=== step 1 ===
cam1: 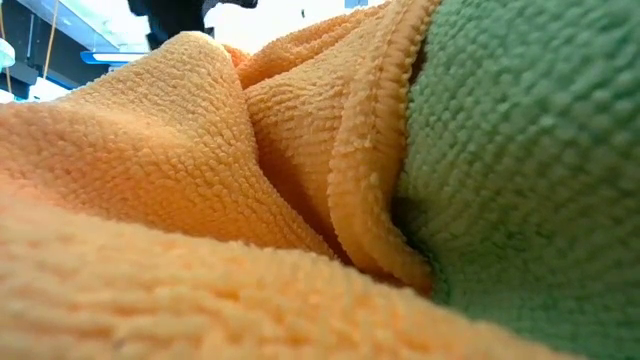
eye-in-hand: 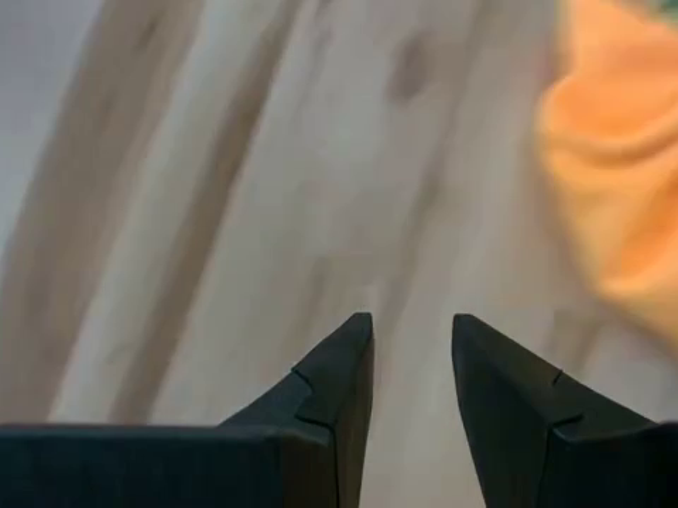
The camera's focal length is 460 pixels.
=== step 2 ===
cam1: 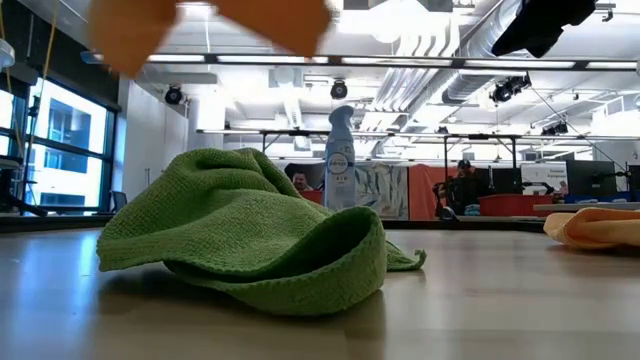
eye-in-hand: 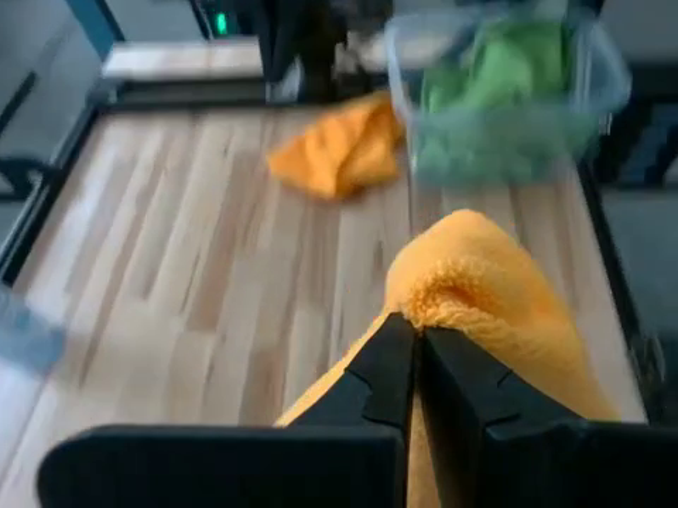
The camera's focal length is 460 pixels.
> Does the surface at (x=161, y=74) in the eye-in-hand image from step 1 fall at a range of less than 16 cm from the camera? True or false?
False
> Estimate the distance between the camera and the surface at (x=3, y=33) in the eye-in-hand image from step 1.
22.5 cm
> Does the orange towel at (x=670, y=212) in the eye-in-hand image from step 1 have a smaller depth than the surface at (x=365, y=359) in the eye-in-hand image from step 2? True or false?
False
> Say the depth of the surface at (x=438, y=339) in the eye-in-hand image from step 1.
24.0 cm
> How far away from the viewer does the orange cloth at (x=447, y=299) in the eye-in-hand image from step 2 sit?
10.2 cm
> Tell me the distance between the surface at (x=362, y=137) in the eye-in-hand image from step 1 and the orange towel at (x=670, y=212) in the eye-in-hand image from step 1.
14.6 cm
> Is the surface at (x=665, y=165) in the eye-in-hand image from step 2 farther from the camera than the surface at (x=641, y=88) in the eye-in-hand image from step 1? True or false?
True
